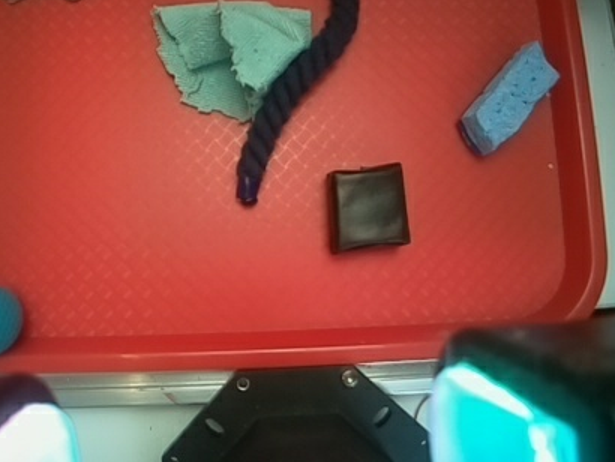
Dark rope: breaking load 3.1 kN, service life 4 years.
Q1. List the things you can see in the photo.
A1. There is a green cloth, a dark rope, a blue sponge, a dark square object and part of a blue round object on a red tray, with parts of the gripper at the bottom edge.

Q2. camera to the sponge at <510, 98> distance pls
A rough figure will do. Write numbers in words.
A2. thirty-one centimetres

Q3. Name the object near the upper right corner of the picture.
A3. It is a blue sponge.

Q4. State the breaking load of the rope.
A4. 3.1 kN

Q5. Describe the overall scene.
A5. A red tray with a textured surface holds a few soft-looking items, spread apart from one another. Black gripper parts show along the bottom of the view, with blurry shapes glowing teal in the lower corners.

